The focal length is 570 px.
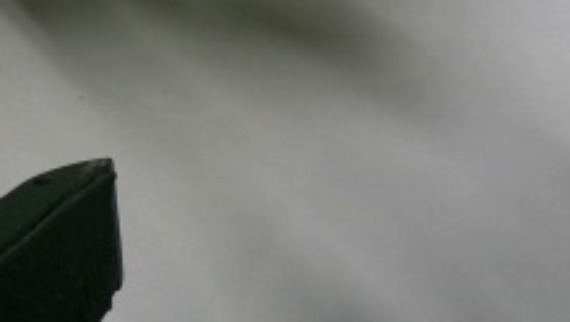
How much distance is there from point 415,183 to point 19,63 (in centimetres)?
13.7

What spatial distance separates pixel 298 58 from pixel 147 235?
0.069 metres

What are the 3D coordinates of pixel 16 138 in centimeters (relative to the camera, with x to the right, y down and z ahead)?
(-8.2, -0.7, 18.1)

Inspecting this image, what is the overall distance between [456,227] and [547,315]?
1.15 inches

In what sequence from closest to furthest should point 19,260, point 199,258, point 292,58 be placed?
point 19,260 < point 199,258 < point 292,58

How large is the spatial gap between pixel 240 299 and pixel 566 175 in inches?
3.53

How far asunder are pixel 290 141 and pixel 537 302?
0.253 feet

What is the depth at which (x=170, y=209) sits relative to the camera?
160mm

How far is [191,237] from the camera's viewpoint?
155 mm

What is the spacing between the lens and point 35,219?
69 millimetres

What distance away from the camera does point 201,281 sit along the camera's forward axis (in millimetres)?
149

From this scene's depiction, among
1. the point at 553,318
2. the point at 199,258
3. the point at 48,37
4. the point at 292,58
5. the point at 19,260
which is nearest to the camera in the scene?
the point at 19,260

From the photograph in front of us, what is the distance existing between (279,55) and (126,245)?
0.236 ft

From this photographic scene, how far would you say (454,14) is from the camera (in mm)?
173

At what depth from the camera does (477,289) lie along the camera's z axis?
13.4 cm

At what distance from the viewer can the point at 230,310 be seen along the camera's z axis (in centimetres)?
14.4

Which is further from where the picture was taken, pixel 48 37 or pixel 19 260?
pixel 48 37

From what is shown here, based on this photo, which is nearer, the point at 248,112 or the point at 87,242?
the point at 87,242

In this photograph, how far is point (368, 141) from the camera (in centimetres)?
15.8

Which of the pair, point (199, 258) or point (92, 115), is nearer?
point (199, 258)

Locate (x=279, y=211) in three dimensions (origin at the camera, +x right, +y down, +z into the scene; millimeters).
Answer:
(-1, 13, 153)

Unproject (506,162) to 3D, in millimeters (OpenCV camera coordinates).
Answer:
(59, 0, 147)

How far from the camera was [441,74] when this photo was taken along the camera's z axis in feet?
0.536
